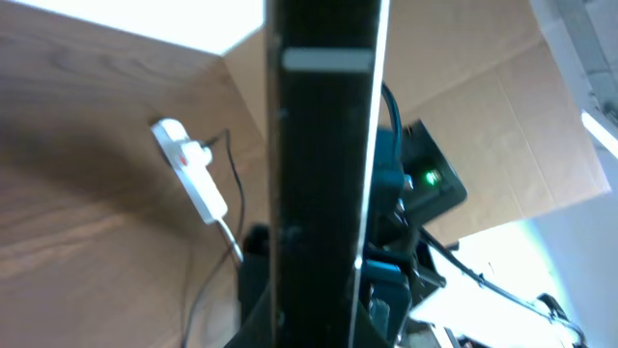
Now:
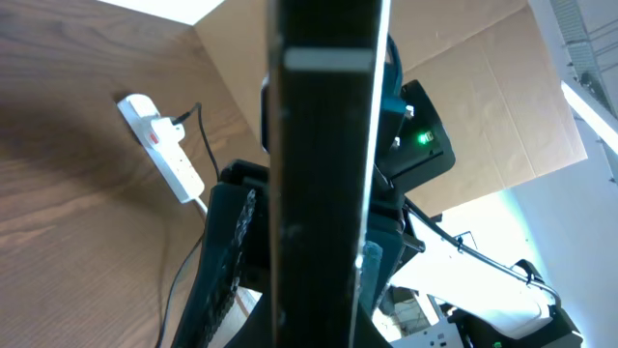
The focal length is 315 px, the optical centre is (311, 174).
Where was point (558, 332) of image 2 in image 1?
moved
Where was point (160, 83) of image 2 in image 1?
[190, 109]
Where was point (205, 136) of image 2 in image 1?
[231, 160]
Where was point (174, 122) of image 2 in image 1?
[202, 145]
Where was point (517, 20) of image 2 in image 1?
[533, 54]
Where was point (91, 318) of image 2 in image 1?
[119, 331]
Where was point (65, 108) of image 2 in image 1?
[106, 132]
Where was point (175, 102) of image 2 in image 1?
[204, 128]
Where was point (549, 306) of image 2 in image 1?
[574, 345]
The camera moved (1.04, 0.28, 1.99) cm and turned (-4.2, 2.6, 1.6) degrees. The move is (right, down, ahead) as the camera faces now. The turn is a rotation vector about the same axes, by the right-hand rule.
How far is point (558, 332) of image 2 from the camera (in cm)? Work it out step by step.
In image 1: it moved, so can't triangulate
Depth by eye: about 30.4 cm
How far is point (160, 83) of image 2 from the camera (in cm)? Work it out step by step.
In image 1: (190, 109)
Lens distortion: small
With the camera's turn undone = (190, 109) rotated by (4.2, -2.6, -1.6) degrees = (169, 87)
Disparity in x = 169 - 160 = 9 px, too small to triangulate
Depth by eye: about 66.2 cm
